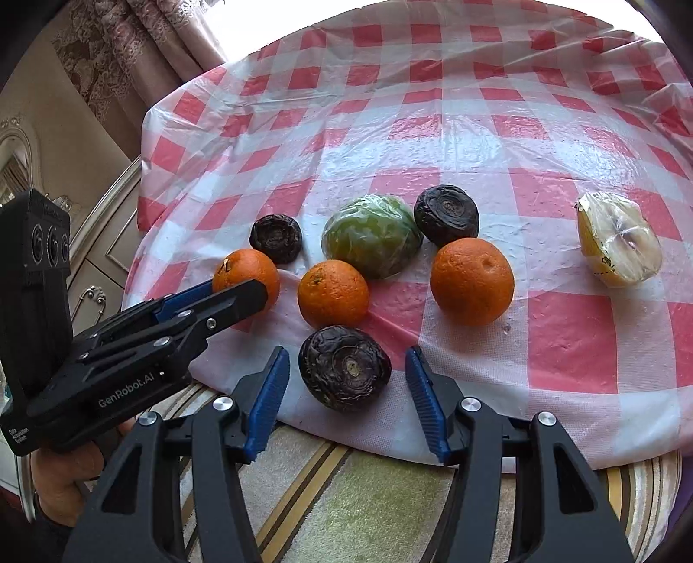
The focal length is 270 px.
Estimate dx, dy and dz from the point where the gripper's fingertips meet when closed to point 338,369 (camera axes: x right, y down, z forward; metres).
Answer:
(-0.005, -0.002, -0.022)

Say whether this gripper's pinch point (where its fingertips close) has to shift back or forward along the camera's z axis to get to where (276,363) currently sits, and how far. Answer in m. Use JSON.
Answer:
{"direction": "back", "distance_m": 0.029}

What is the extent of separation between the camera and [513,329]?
0.113 metres

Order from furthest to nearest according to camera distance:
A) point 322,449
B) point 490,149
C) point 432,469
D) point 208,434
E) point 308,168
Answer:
point 308,168
point 490,149
point 322,449
point 432,469
point 208,434

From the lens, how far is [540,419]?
2.37 inches

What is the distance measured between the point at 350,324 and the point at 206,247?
0.657 ft

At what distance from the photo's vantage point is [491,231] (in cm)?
14.7

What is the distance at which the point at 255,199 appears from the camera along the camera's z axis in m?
0.270

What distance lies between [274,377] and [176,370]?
0.124 feet

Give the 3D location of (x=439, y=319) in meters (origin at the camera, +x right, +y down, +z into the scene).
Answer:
(0.047, 0.017, 0.132)

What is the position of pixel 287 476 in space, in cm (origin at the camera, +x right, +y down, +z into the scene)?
(-3.0, 9.3, 10.4)

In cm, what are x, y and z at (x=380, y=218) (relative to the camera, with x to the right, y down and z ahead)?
(1.7, -3.7, 14.2)

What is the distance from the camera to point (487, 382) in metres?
0.104

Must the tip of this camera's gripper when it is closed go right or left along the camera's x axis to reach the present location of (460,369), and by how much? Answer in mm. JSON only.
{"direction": "right", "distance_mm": 51}

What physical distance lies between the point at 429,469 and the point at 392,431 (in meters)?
0.026

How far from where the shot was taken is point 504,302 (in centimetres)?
10.2

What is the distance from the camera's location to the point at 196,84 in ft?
1.091

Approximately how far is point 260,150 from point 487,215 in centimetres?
35.0

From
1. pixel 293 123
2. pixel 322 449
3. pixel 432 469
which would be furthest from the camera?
pixel 293 123

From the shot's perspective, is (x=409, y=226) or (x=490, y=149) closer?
(x=409, y=226)

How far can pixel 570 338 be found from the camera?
0.320 feet

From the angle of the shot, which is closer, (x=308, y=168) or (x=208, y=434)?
(x=208, y=434)

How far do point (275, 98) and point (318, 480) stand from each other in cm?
55.4

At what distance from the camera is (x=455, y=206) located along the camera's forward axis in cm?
13.8

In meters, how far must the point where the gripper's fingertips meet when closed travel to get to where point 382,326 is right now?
0.025

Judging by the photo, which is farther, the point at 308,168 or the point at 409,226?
the point at 308,168

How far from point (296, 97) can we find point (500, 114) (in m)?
0.356
